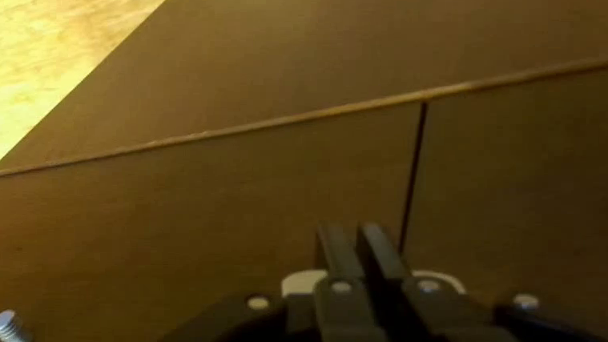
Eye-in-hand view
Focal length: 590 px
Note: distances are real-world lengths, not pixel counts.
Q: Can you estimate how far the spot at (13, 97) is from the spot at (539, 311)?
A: Approximately 158.7 cm.
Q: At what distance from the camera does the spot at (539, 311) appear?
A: The depth is 12.1 cm.
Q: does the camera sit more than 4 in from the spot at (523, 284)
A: Yes
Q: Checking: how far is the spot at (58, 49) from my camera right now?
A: Around 134.6 cm.
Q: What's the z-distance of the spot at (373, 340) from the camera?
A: It's about 10.2 cm away.
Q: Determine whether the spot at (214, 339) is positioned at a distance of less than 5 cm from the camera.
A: No
